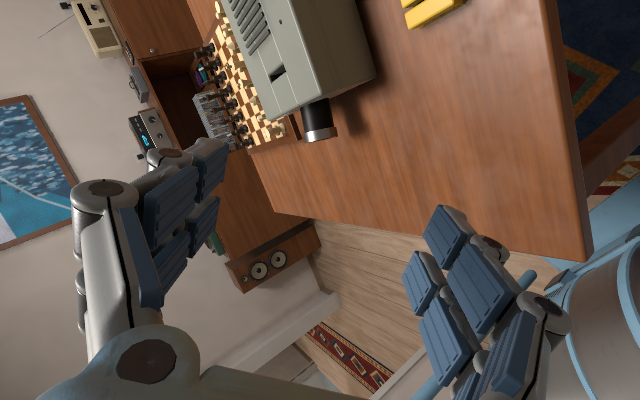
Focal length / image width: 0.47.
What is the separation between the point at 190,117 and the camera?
2.459m

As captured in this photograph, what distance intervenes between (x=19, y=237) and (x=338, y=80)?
2477mm

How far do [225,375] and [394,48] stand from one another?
45.9cm

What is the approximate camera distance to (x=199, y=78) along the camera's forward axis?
7.408 ft

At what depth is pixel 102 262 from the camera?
6.6 cm

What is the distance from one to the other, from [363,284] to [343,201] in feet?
6.199

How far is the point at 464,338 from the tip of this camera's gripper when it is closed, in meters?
0.074

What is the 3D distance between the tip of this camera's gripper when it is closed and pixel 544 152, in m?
0.307

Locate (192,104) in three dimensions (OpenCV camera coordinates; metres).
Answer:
(-1.010, -0.756, 2.463)

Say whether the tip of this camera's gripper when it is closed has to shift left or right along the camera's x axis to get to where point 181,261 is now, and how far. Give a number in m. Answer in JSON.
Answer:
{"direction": "left", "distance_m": 0.055}

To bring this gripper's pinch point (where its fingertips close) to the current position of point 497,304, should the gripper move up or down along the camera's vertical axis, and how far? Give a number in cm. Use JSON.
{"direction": "down", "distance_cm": 2.1}

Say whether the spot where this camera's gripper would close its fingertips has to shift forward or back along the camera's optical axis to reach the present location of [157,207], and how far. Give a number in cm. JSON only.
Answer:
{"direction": "back", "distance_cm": 6.0}

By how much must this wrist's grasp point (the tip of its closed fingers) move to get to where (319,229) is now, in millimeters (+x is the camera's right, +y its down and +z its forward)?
(-5, 242, 2529)

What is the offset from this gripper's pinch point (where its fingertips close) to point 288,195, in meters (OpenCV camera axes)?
(-0.097, -0.026, 0.797)

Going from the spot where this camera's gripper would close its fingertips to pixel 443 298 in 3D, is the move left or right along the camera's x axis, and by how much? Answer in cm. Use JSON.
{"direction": "right", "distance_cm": 5.1}

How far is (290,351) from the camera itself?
17.517 feet

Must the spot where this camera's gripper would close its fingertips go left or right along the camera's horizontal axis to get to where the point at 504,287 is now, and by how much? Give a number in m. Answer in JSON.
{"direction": "right", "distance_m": 0.057}

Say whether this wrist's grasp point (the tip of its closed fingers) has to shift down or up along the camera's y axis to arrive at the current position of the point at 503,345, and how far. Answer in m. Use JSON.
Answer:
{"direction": "down", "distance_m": 0.026}

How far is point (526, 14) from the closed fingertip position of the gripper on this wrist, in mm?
307

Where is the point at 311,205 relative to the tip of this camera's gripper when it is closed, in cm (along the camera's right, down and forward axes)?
(-2.4, 0.3, 69.7)
